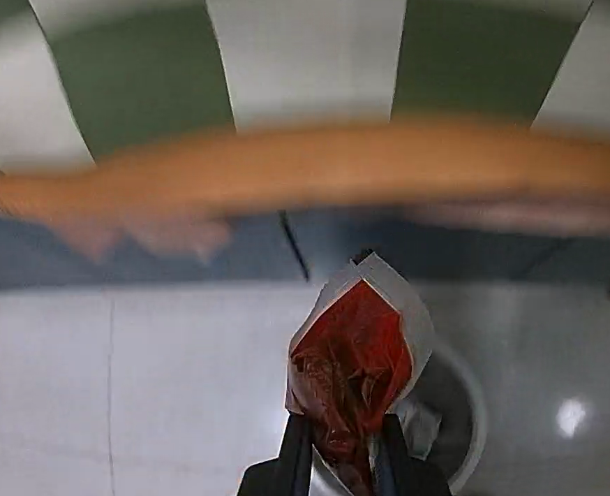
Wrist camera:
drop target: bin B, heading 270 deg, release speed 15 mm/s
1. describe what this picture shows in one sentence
A dark gripper holds a crumpled red and clear plastic wrapper over a round bin on a pale floor, with a blurred orange-brown band and green and white panels above.
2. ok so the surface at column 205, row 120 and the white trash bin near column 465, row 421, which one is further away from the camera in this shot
The white trash bin near column 465, row 421
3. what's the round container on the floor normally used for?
It's normally used for collecting trash.
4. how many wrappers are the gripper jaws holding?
Just one
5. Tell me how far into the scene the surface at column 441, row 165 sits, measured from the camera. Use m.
Roughly 0.23m
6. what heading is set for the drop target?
The heading is set to 270 deg.
